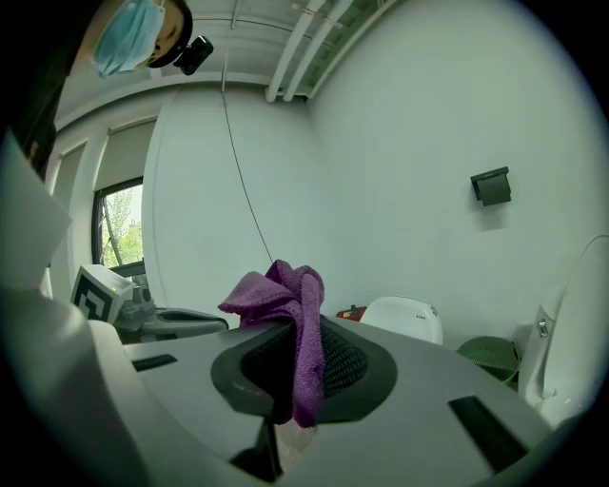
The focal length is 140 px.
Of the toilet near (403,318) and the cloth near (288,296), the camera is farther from the toilet.
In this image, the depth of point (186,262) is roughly 0.761 m.
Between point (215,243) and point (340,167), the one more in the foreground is point (215,243).
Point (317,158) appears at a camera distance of 1.297 m.
